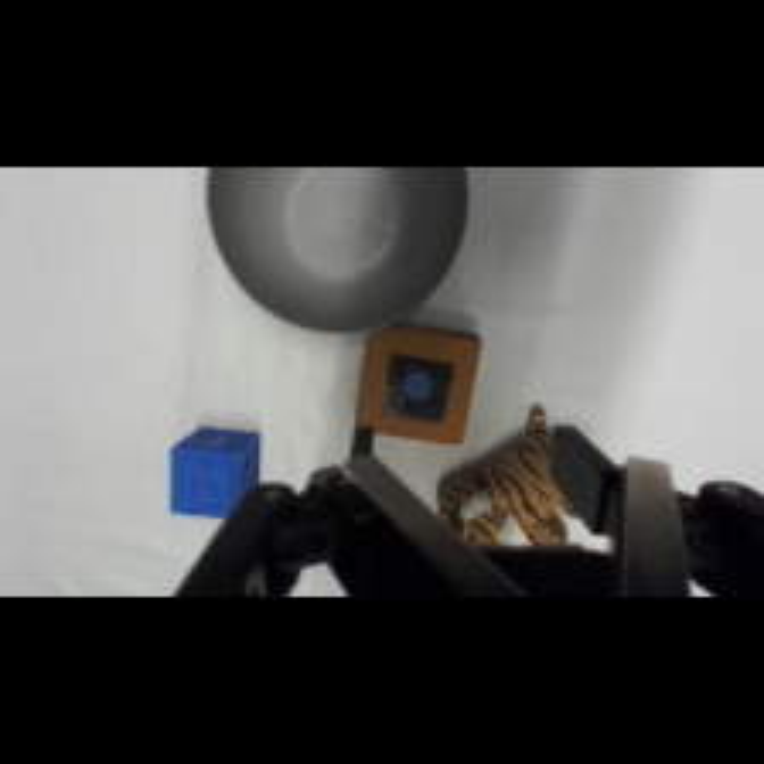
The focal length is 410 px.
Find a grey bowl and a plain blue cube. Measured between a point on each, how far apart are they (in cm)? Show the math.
Grey bowl: at (339, 240), depth ≈ 34.4 cm
Plain blue cube: at (213, 468), depth ≈ 33.3 cm
Difference in the image plane ≈ 21.4 cm
Depth difference = 34.4 - 33.3 = 1.1 cm
Straight-line distance = √(difference in the image plane² + depth difference²) = √(21.4² + 1.1²) = 21.4 cm
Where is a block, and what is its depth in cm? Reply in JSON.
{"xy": [417, 387], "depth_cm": 33.2}
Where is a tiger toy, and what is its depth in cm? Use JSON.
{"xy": [513, 496], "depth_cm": 32.7}
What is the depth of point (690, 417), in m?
0.375
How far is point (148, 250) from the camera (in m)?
0.348
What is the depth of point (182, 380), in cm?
36.9
